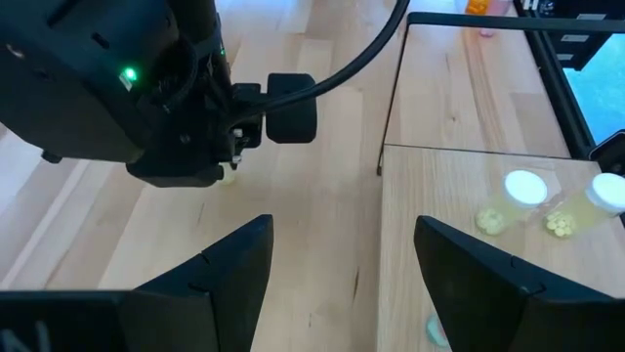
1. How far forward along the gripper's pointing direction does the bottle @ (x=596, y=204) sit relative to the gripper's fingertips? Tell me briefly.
Roughly 96mm.
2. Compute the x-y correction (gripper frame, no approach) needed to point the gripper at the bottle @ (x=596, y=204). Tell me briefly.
Move 179mm to the right and 33mm down.
